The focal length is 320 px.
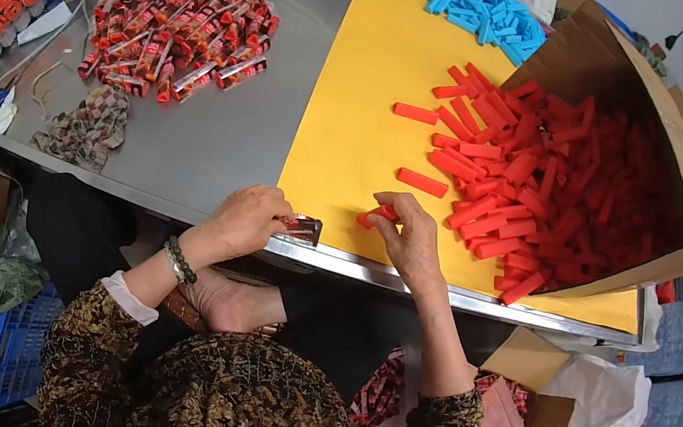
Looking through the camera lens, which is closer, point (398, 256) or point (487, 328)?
point (398, 256)

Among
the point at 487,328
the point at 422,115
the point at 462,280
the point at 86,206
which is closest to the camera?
the point at 86,206

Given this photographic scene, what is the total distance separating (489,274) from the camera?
0.500m

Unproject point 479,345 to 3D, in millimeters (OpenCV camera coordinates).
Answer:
(587, 545, 1189)

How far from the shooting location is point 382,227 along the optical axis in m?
0.387

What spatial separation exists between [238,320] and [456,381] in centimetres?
33.9

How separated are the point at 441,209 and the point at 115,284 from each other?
46.9cm

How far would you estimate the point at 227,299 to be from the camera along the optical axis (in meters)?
0.486

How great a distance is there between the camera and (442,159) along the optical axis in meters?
0.518

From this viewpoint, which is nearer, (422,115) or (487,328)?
(422,115)

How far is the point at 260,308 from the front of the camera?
0.502 meters

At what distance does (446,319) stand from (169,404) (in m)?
0.319

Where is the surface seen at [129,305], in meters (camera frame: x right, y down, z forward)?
(-0.207, 0.092, 0.259)

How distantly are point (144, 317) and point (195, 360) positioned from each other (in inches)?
3.15

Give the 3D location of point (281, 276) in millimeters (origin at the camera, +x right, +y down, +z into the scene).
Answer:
(-99, 106, 529)

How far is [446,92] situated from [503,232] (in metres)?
0.296

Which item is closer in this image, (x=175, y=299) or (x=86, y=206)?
(x=86, y=206)

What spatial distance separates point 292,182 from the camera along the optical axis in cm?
45.4

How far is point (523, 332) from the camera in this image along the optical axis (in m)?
0.731

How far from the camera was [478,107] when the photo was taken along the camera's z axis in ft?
1.996

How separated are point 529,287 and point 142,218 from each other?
74.6 cm

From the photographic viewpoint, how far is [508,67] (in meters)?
0.746

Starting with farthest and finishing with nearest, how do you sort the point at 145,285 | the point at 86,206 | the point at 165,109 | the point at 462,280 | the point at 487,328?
the point at 487,328
the point at 462,280
the point at 165,109
the point at 86,206
the point at 145,285
